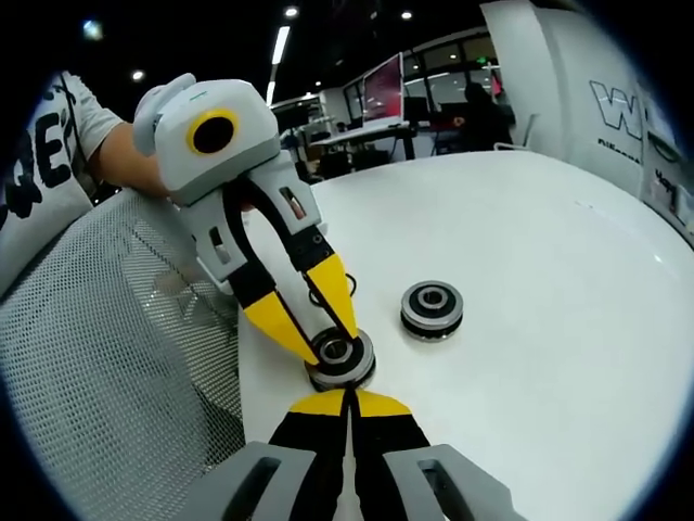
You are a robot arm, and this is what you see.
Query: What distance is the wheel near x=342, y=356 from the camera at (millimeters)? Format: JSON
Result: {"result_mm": 123}
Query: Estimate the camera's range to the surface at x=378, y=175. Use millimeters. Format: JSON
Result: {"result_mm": 510}
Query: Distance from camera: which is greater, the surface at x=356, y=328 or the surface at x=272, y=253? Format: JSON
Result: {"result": "surface at x=272, y=253"}
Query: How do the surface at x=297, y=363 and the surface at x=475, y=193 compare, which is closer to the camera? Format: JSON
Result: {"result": "surface at x=297, y=363"}
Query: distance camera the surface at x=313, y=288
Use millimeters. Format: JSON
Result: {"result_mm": 130}
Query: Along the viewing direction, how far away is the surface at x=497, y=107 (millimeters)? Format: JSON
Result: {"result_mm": 1364}
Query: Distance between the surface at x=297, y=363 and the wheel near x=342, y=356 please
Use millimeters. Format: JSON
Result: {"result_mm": 42}
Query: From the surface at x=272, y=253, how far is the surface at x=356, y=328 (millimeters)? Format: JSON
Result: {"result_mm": 196}
